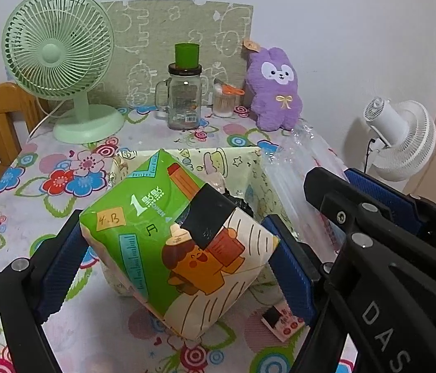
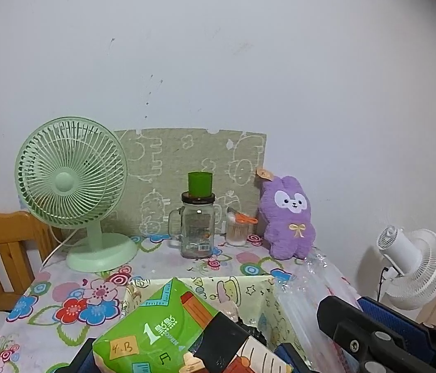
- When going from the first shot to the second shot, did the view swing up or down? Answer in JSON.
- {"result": "up"}
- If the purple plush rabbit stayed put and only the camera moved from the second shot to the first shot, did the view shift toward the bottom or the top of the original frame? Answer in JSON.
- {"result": "the bottom"}
